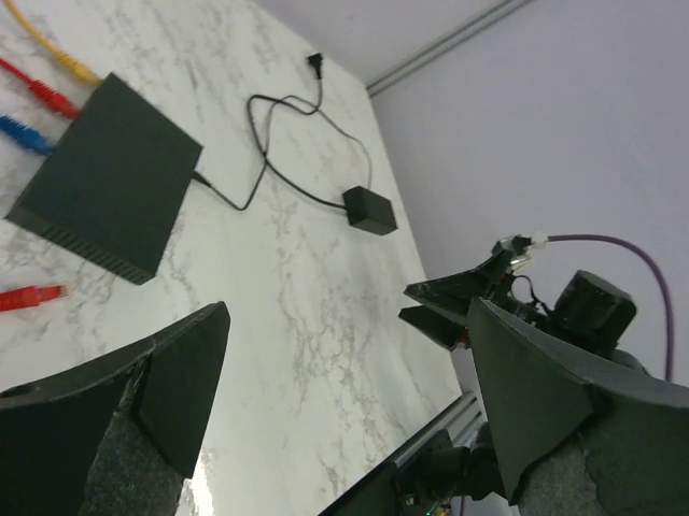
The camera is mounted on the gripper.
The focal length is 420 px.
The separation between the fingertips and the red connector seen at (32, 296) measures 23.3 centimeters.
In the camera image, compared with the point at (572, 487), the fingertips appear higher.
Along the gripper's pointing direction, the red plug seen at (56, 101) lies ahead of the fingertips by 21.5 centimeters.
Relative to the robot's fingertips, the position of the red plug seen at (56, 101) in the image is higher.
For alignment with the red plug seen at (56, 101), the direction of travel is left.
